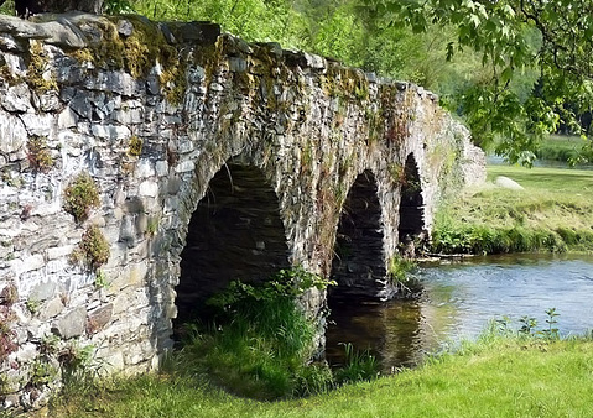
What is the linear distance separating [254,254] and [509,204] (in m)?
12.2

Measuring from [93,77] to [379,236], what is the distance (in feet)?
26.4

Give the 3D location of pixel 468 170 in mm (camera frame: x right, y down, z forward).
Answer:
(4856, -1099, 21982)

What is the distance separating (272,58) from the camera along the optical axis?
24.4 ft

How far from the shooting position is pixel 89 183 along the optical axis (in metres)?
5.07

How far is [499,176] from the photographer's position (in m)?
26.9

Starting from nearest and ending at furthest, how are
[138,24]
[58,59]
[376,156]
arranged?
[58,59]
[138,24]
[376,156]

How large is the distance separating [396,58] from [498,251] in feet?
53.9

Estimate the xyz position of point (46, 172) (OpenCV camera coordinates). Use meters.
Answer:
(-1.48, -0.22, 4.64)

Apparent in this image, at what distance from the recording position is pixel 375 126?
37.1 ft

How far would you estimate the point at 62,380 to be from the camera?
15.9 ft

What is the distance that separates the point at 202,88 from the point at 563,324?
687cm

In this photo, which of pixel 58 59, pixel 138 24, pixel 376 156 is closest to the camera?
pixel 58 59

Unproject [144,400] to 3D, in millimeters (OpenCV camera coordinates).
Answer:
(-1000, 1256, 5109)

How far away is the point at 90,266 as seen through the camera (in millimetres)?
5157

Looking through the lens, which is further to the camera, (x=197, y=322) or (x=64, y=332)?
(x=197, y=322)

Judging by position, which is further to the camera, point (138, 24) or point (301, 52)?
point (301, 52)

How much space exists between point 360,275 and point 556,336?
14.6 feet

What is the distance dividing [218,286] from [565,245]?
37.3 feet

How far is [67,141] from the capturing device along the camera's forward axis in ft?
15.8

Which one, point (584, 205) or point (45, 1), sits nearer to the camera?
point (45, 1)

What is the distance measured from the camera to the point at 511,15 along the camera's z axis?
5712 millimetres

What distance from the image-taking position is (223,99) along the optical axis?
21.7 ft
